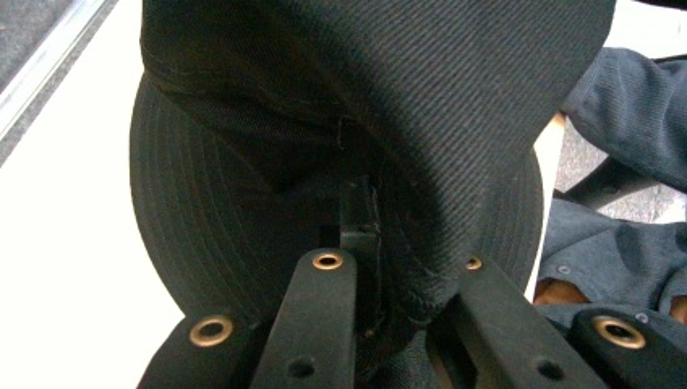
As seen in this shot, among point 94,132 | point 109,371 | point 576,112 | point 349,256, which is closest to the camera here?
point 349,256

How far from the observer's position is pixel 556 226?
1.578 feet

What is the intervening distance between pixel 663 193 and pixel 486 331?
1556 mm

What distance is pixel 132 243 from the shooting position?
1.215 ft

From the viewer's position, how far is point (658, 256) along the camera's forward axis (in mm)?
415

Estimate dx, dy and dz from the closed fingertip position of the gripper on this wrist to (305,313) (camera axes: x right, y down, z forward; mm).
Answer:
(-16, 14, -50)

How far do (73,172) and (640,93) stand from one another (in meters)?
0.669

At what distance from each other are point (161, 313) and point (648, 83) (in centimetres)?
61.2

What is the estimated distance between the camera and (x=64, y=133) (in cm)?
39.9

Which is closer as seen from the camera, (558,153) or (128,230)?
(128,230)

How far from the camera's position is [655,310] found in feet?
1.277

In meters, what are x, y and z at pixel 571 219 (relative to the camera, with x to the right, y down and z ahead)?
(0.321, 0.035, 0.493)

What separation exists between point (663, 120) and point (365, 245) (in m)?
0.518

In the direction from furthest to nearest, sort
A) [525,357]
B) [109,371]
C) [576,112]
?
1. [576,112]
2. [109,371]
3. [525,357]

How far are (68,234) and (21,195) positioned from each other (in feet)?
0.234

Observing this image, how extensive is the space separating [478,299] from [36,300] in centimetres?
44.8

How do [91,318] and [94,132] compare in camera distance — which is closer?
[91,318]

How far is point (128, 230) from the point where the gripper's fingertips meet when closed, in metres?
0.355

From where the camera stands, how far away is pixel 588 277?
0.419m

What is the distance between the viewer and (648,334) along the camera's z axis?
59 mm

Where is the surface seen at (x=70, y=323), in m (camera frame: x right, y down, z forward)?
(-0.272, 0.128, 0.347)

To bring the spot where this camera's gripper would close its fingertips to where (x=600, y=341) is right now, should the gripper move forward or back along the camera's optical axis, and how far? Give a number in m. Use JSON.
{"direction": "back", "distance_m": 0.056}

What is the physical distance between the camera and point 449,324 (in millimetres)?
71

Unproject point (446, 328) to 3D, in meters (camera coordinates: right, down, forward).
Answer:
(0.021, 0.027, 0.072)

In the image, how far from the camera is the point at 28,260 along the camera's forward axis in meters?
0.361

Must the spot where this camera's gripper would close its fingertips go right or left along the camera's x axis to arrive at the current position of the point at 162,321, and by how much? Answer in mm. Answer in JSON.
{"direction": "left", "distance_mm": 192}
